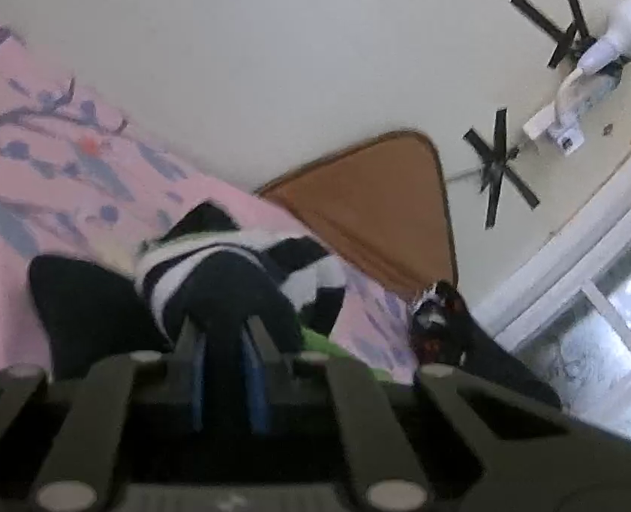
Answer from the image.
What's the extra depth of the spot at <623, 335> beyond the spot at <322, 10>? 277 millimetres
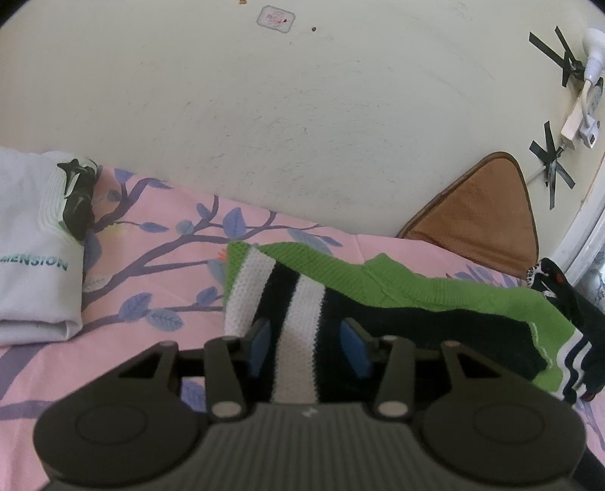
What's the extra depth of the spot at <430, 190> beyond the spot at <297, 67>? 115 millimetres
